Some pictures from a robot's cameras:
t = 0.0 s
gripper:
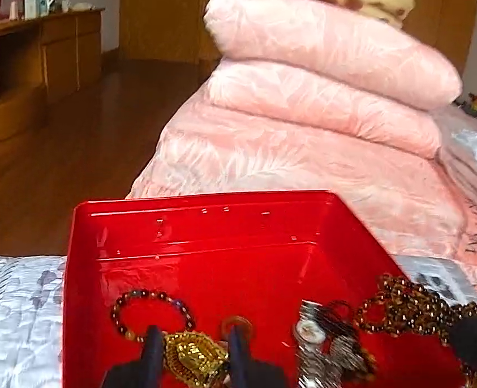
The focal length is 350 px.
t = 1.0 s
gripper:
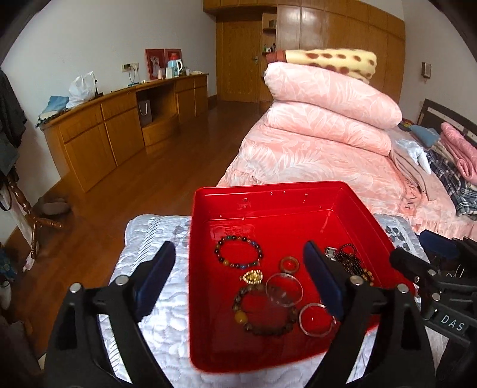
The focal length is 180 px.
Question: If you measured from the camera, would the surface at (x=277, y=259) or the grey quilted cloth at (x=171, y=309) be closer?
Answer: the grey quilted cloth at (x=171, y=309)

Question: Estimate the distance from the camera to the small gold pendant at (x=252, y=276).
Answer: 21.6 cm

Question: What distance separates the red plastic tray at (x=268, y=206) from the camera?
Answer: 29.0 cm

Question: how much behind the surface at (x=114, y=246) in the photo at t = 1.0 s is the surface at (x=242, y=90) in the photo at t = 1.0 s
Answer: 255.2 cm

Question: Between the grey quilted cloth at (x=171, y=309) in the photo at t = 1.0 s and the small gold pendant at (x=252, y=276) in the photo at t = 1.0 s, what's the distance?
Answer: 11.0 cm

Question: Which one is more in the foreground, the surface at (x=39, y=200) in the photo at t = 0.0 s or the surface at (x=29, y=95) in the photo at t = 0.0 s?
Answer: the surface at (x=39, y=200) in the photo at t = 0.0 s

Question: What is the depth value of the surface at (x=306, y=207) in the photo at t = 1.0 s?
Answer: 30.3 cm

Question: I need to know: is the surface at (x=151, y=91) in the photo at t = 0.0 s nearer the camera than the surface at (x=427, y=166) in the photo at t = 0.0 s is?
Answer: no

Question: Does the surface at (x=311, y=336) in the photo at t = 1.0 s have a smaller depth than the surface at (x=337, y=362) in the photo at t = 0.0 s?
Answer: yes

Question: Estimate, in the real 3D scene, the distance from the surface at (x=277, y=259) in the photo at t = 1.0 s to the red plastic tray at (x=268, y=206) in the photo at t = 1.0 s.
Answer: 8.6 cm

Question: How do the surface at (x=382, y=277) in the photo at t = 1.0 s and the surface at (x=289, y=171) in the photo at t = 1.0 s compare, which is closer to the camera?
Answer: the surface at (x=382, y=277) in the photo at t = 1.0 s

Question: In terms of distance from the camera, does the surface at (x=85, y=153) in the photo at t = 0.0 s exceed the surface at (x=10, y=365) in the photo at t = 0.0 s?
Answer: yes

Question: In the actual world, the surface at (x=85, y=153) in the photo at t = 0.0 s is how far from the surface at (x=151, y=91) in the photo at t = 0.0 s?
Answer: 114.2 cm

